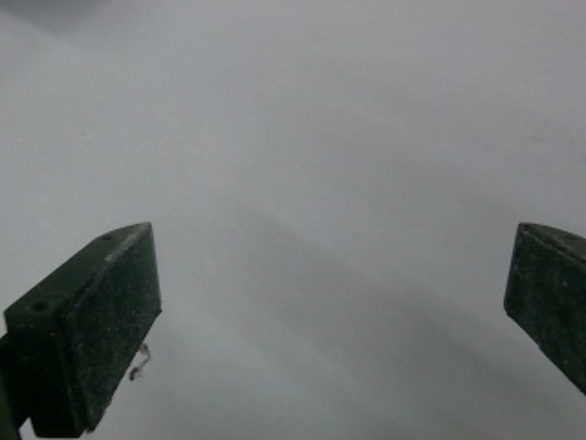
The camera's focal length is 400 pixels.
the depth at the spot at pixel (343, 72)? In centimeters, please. 16.3 centimeters
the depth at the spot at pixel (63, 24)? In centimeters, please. 20.1 centimeters
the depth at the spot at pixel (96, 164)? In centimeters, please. 16.1 centimeters
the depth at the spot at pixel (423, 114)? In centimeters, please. 15.0 centimeters
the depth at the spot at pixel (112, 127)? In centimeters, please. 16.8 centimeters
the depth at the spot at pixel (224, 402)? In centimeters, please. 11.9 centimeters
